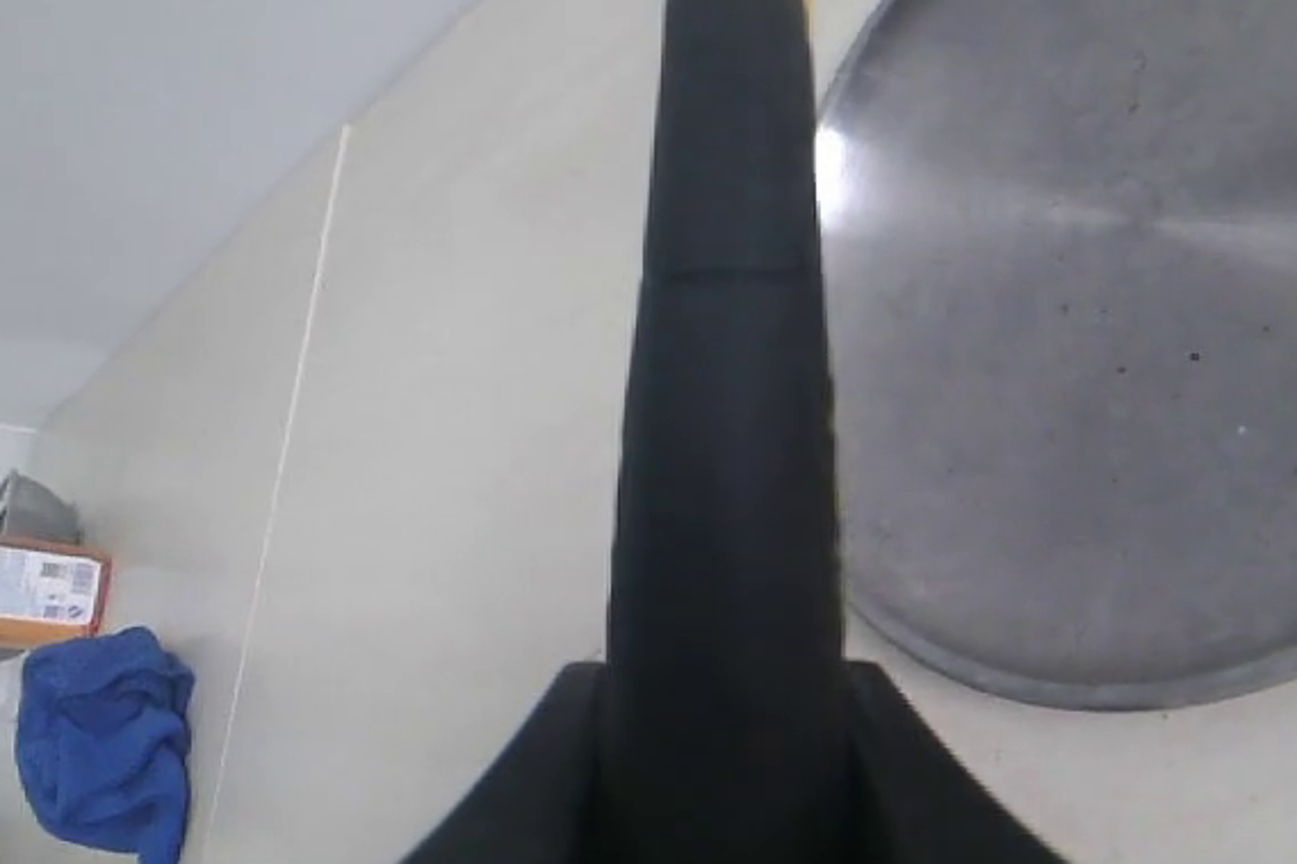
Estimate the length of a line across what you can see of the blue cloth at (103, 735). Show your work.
Real size ≈ 13.5 cm
Edge pixels: (99, 849), (107, 637)
Size in the image = √((107 − 99)² + (849 − 637)²) = 212 px
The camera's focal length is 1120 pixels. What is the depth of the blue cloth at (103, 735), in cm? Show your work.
Distance from the camera = focal length × real size / size in the image = 1120 × 13.5 / 212 = 71.3 cm
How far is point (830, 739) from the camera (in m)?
0.090
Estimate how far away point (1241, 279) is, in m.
0.214
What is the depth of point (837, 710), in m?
0.092
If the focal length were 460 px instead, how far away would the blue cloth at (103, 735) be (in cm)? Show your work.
Distance from the camera = focal length × real size / size in the image = 460 × 13.5 / 212 = 29.3 cm
